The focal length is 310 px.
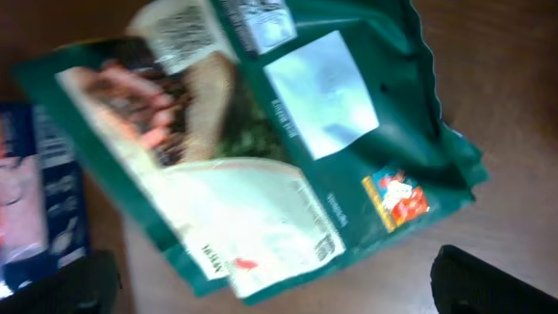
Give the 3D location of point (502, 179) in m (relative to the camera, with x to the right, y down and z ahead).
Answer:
(0.184, 0.019, 0.252)

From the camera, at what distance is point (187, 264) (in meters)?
0.23

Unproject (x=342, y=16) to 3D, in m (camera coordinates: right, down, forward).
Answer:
(0.034, -0.074, 0.164)

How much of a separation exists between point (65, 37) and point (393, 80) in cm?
25.3

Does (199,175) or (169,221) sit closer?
(199,175)

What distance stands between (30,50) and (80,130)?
5.41 inches

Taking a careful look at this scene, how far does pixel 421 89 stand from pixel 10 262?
302mm

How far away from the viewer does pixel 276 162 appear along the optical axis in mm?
179

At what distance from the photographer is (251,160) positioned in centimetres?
17.4

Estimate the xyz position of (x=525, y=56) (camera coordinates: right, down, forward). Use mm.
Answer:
(191, -78, 235)

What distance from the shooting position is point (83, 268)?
79 mm

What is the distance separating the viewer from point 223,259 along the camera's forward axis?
20.8 centimetres

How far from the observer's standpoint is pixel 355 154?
7.15 inches

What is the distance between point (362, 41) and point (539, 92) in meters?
0.17

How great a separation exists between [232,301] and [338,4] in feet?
0.83

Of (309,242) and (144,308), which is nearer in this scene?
(309,242)

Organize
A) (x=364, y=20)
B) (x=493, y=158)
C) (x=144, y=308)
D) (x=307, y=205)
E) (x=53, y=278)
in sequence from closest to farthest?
(x=53, y=278) < (x=364, y=20) < (x=307, y=205) < (x=493, y=158) < (x=144, y=308)

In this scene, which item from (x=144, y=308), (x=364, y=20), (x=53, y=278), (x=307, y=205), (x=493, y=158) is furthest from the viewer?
(x=144, y=308)

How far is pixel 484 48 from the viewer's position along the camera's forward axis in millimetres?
236

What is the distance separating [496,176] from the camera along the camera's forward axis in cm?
25.2

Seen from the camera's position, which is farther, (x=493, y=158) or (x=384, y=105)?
(x=493, y=158)

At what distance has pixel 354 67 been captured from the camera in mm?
170

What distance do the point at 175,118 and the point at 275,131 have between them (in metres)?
0.05
